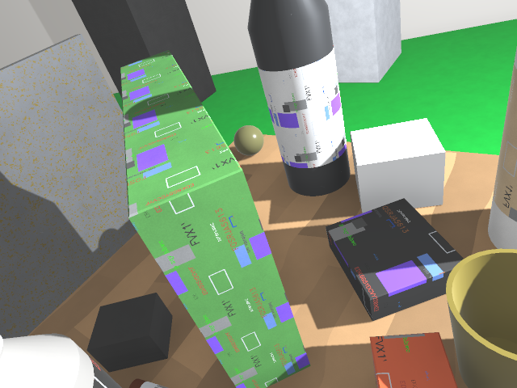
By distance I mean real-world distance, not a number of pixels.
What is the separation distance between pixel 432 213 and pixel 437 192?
2.1 cm

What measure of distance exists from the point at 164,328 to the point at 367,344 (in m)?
0.167

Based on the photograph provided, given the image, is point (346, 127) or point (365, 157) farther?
point (346, 127)

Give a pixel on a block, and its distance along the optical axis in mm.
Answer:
[131, 333], 291 mm

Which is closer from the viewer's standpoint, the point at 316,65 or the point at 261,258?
the point at 261,258

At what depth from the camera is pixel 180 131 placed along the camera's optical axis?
214 mm

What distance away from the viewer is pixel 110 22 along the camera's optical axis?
2237 mm

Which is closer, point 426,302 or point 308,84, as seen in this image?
point 426,302

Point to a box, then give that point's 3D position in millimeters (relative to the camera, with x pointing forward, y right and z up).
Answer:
[204, 225], at (174, -25, -15)

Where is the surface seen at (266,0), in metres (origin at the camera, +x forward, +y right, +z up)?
(0.310, 0.006, 0.164)

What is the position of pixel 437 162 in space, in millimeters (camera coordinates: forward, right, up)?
(331, 162, 28)

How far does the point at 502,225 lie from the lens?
289 mm

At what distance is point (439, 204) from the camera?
0.360m

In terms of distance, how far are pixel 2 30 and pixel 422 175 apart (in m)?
4.040

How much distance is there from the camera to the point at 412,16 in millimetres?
2482

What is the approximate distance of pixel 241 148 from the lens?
0.507 m

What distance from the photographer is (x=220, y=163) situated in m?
0.173

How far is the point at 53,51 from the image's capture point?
646mm

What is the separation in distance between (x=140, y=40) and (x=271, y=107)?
2.128m
